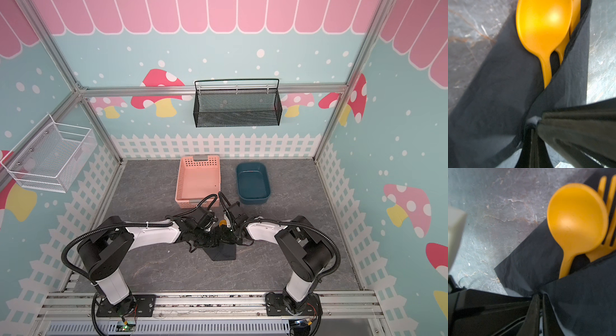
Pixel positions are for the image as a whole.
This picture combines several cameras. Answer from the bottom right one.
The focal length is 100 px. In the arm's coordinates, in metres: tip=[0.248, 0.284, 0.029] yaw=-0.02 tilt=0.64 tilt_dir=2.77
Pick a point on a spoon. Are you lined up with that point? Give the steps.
Spoon: pixel (577, 218)
Spot straight below the gripper: (548, 290)
Gap right in the image ≈ 0.029 m
Gap up in the image ≈ 0.073 m
Image right, in the arm's axes = (cos(yaw), sin(yaw)) = (cos(-0.02), sin(-0.02)) = (1.000, -0.020)
Image up, in the arm's axes = (-sin(yaw), cos(yaw)) = (0.020, 1.000)
Move = gap right × image right + gap up × image up = 0.029 × (1.000, -0.020) + 0.073 × (0.020, 1.000) = (0.030, 0.072) m
Target = tip + move = (0.248, 0.284) + (0.030, 0.072) = (0.278, 0.356) m
Length of the move = √(0.030² + 0.072²) = 0.078 m
Lined up (within 0.02 m)? 0.078 ≥ 0.02, so no
